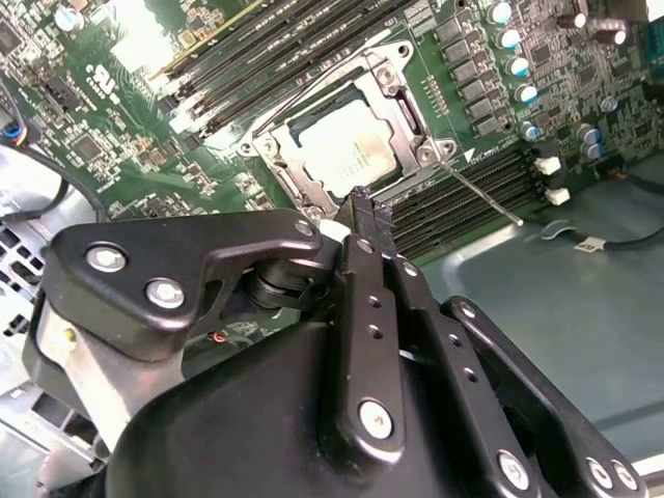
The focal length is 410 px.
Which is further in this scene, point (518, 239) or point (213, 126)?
point (518, 239)

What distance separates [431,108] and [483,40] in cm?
3.8

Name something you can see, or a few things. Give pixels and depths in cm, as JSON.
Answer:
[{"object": "cpu", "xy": [349, 145], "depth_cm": 21.4}]

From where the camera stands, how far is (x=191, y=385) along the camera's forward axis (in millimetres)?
63

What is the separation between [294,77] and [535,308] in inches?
6.38

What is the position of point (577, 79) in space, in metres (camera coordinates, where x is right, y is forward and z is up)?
(0.125, 0.205, 0.085)

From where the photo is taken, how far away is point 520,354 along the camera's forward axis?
106mm

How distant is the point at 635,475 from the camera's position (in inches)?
3.20

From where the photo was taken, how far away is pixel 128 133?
8.56 inches

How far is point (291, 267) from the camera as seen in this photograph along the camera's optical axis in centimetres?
10.7

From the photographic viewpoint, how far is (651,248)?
186 mm

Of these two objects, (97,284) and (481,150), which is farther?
(481,150)

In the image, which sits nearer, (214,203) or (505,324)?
(505,324)

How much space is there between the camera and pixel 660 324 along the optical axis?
0.526 ft

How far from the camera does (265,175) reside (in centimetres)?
23.0

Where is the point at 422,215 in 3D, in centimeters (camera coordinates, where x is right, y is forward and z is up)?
(5.4, 24.0, 1.8)

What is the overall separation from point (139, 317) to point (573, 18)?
0.706 ft

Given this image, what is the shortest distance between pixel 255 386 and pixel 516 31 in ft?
0.644
